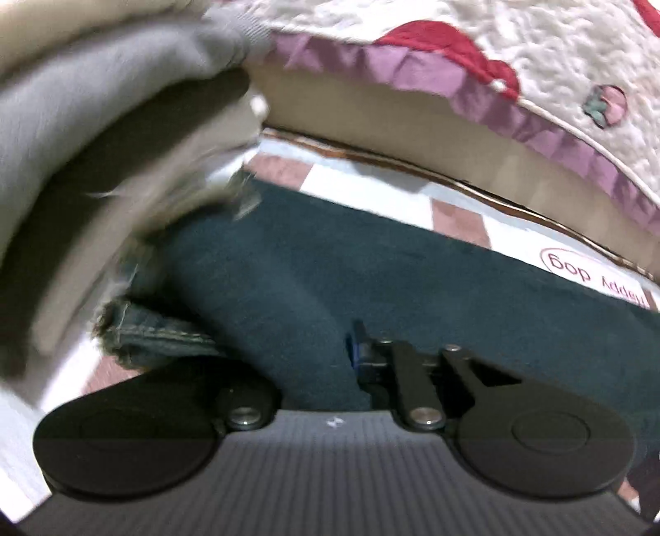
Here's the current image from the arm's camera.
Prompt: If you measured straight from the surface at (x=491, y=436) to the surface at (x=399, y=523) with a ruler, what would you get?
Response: approx. 2.8 cm

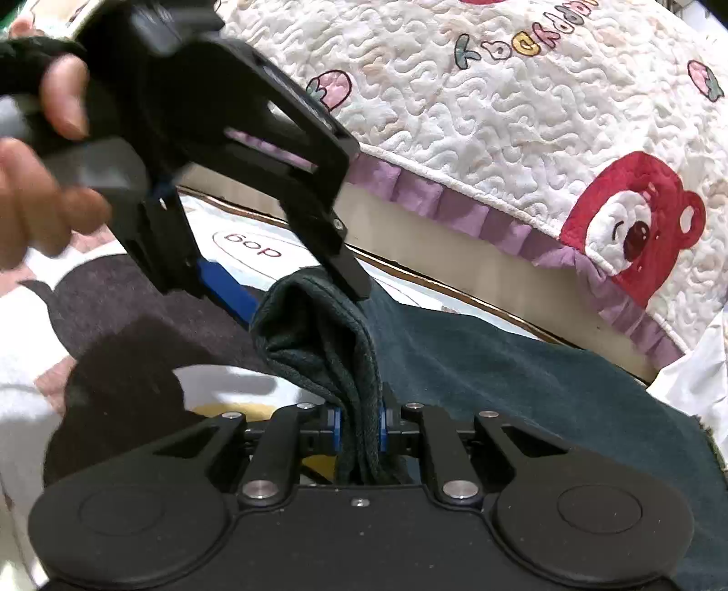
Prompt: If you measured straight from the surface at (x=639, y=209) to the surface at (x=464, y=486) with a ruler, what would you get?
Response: approx. 38.4 cm

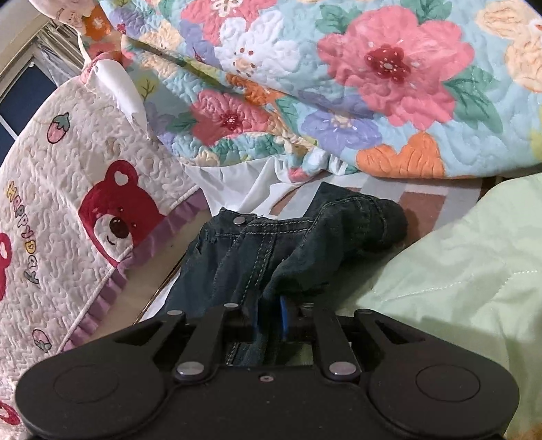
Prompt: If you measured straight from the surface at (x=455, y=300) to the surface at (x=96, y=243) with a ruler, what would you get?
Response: approx. 59.5 cm

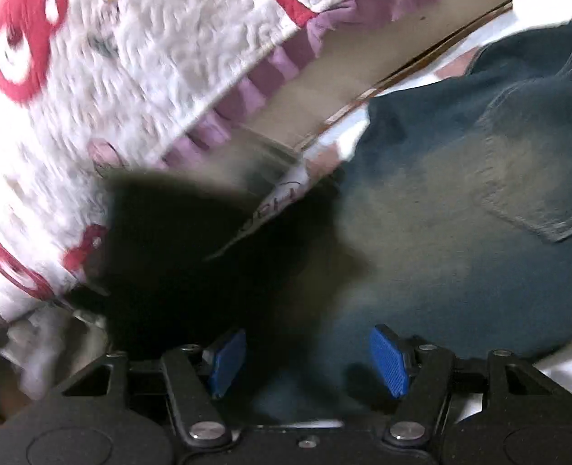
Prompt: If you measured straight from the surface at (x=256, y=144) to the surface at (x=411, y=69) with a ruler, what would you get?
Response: approx. 22.2 cm

